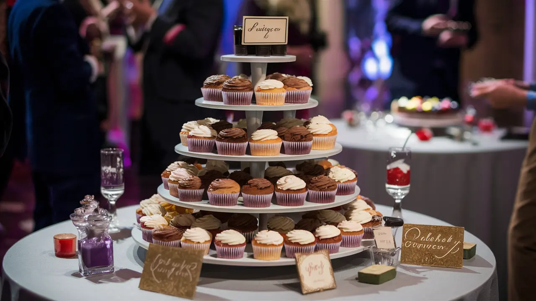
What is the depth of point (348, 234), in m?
2.15
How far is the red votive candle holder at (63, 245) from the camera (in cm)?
221.3
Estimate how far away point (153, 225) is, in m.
2.15
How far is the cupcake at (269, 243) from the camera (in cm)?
197.9
